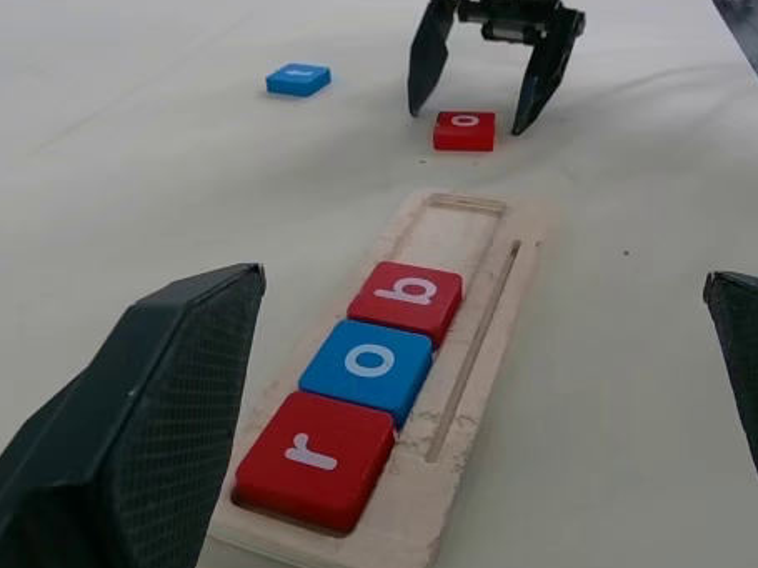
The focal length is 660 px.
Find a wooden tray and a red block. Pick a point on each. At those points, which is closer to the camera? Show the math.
Wooden tray: pixel (482, 239), depth ≈ 24.3 cm
Red block: pixel (312, 470), depth ≈ 14.2 cm
Depths: 14.2 < 24.3
Closer: red block
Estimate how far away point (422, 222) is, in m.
0.255
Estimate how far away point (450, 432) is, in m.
0.159
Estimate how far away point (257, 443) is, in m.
0.149
